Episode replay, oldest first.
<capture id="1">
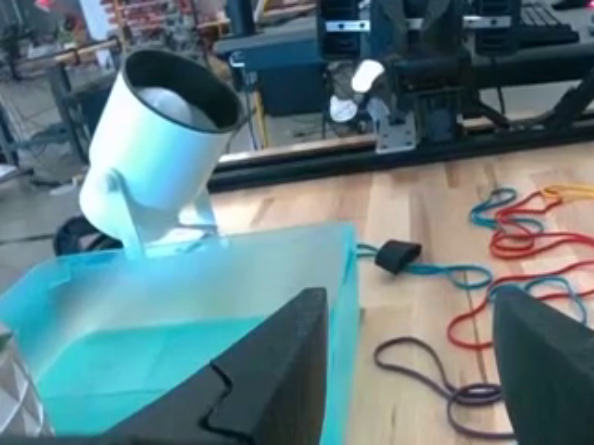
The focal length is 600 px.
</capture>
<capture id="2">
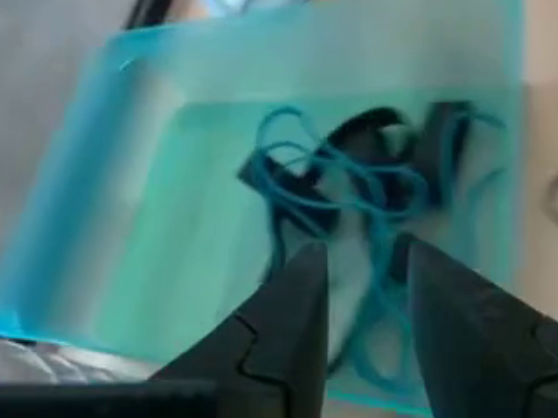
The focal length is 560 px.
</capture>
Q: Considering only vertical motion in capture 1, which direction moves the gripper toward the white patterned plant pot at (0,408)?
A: down
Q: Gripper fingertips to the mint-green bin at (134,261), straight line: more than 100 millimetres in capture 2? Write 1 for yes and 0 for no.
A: 1
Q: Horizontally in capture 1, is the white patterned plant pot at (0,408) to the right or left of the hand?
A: left
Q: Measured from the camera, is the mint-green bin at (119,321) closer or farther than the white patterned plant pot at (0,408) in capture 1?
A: farther
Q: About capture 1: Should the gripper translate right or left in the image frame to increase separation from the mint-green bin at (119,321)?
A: right
